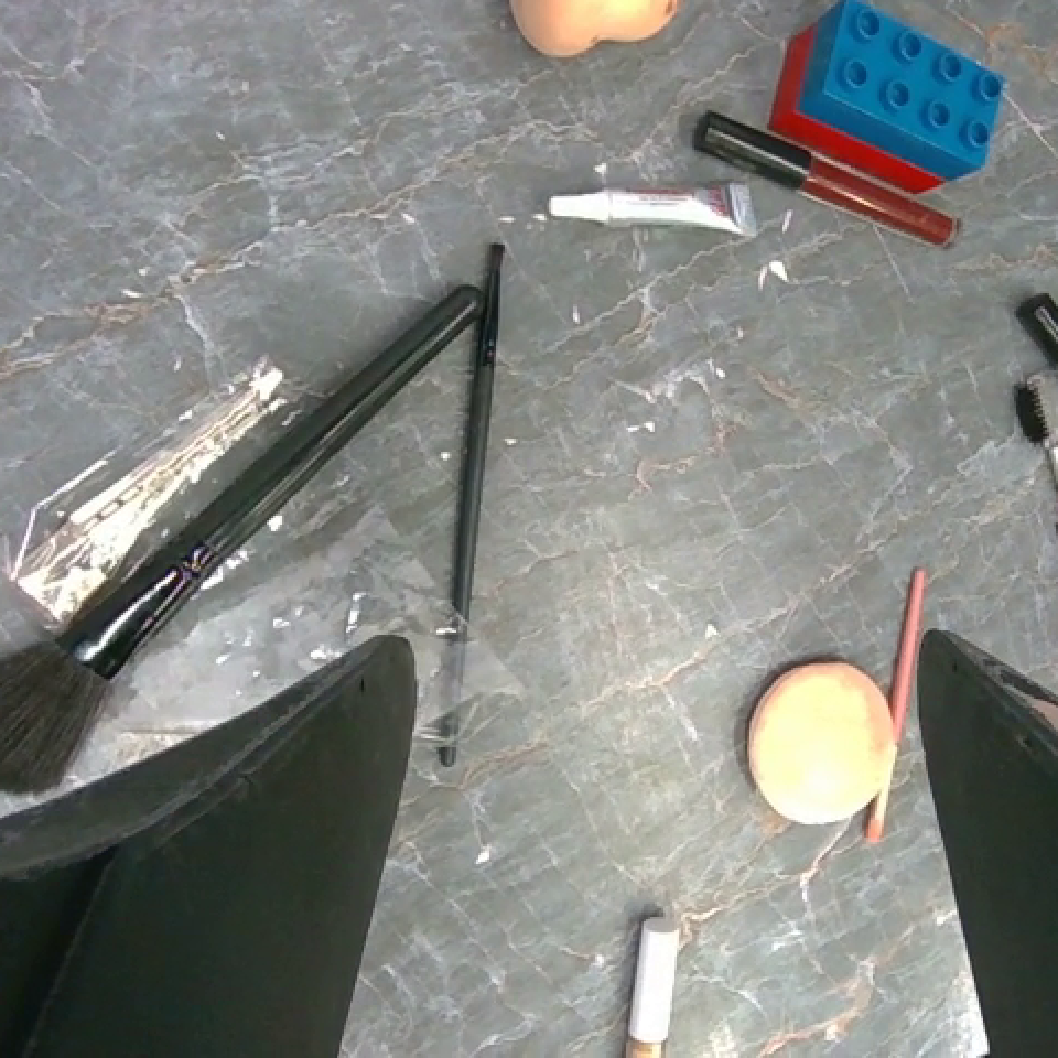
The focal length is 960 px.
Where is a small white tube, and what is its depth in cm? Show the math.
Location: (715, 208)
Edges: (567, 195), (752, 211)
Span in pixels = √((752 − 567)² + (211 − 195)²) = 186 px
Real span ≈ 6.3 cm
Depth = focal length × real span ÷ span in pixels = 960 × 6.3 ÷ 186 = 32.5 cm
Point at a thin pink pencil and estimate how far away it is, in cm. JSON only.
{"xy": [915, 596], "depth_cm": 36.2}
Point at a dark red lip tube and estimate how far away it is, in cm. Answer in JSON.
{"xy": [739, 144], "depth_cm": 31.1}
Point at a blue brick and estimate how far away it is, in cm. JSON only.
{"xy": [895, 89], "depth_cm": 29.9}
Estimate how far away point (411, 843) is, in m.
0.304
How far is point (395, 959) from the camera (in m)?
0.306
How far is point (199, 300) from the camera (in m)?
0.269
